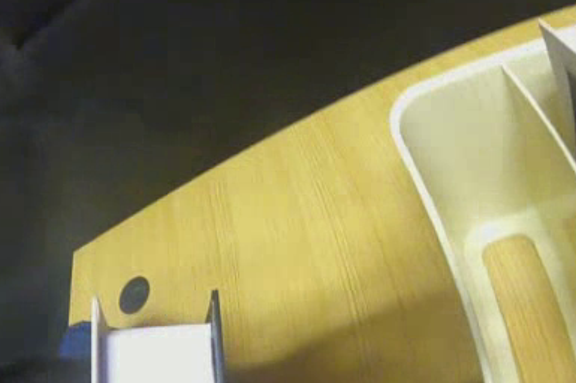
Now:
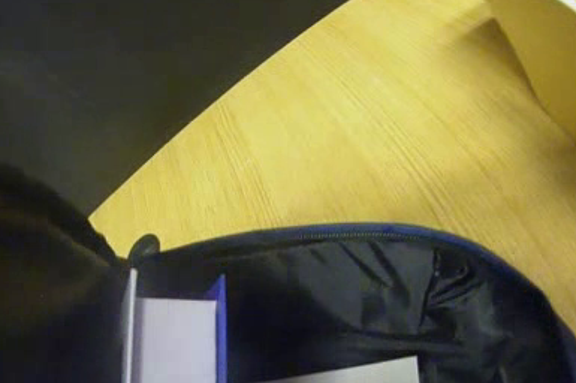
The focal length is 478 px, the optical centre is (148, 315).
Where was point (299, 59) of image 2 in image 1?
[291, 147]
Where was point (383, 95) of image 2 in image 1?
[350, 204]
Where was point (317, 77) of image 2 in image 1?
[302, 170]
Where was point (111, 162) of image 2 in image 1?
[114, 207]
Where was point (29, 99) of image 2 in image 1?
[57, 154]
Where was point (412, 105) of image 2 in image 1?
[369, 220]
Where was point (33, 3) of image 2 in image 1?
[78, 85]
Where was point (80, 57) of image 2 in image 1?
[107, 128]
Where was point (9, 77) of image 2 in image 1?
[45, 137]
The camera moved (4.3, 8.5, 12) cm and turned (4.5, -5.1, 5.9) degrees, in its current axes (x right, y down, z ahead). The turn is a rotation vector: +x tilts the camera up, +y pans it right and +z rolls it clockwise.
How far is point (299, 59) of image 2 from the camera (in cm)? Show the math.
In image 1: (291, 147)
Lens distortion: too large to triangulate
Estimated depth ≈ 39.2 cm
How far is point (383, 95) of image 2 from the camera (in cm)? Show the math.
In image 1: (350, 204)
Lens distortion: too large to triangulate
Estimated depth ≈ 31.3 cm
